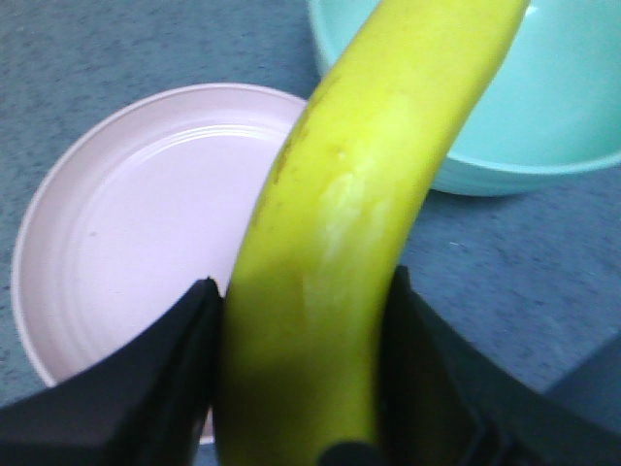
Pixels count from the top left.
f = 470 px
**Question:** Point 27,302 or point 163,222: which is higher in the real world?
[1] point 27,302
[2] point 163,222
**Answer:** [1]

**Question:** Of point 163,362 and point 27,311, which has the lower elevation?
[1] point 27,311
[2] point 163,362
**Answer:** [1]

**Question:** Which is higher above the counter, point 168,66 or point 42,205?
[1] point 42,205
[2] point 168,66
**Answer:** [1]

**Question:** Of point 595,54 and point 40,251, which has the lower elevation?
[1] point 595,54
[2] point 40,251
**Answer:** [2]

